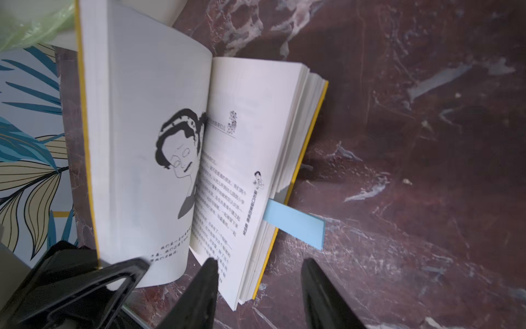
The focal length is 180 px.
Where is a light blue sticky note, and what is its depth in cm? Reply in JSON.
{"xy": [294, 223], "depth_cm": 14.1}
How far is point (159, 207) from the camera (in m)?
0.154
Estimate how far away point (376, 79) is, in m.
0.142
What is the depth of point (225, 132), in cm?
17.8
